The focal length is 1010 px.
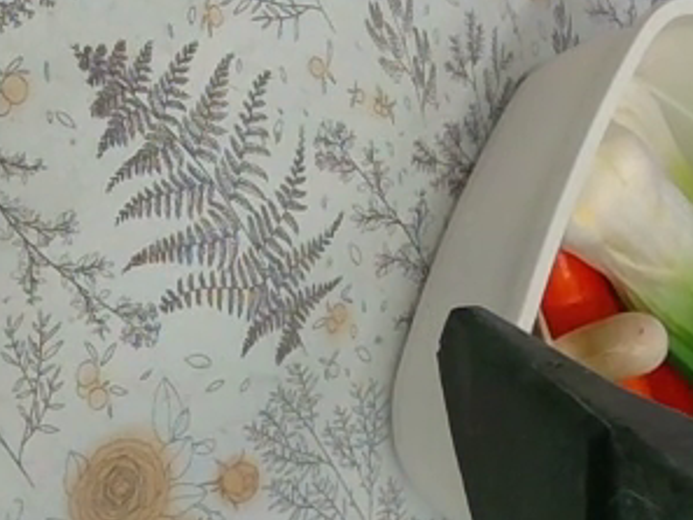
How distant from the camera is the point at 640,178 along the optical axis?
1.484 feet

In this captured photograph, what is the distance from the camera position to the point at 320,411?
0.443 m

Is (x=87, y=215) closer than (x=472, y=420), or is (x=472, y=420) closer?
(x=472, y=420)

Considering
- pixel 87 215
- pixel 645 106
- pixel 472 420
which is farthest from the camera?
pixel 645 106

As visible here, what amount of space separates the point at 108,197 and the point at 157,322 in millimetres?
53

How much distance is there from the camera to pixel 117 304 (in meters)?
0.365

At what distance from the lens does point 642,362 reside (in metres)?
0.484

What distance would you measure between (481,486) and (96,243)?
24.9cm

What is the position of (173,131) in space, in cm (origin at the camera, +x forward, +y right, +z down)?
(37.7, -6.6, -4.9)

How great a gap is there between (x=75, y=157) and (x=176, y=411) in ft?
0.352

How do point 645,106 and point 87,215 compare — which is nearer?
point 87,215

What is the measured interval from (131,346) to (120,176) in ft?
0.209

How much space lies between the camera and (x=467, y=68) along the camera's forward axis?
493 millimetres

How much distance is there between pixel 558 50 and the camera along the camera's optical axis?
54.2cm

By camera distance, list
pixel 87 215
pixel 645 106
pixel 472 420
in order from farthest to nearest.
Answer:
1. pixel 645 106
2. pixel 87 215
3. pixel 472 420

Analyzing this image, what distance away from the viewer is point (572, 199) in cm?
41.8

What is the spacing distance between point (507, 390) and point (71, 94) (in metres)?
0.260

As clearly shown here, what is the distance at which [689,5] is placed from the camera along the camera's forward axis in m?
0.469

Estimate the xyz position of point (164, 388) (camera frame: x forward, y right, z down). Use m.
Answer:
(0.383, -0.070, 0.049)

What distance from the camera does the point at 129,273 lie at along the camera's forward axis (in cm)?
36.9

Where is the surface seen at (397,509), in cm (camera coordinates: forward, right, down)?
(48.1, 2.1, 11.5)

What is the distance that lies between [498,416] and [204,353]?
0.911ft
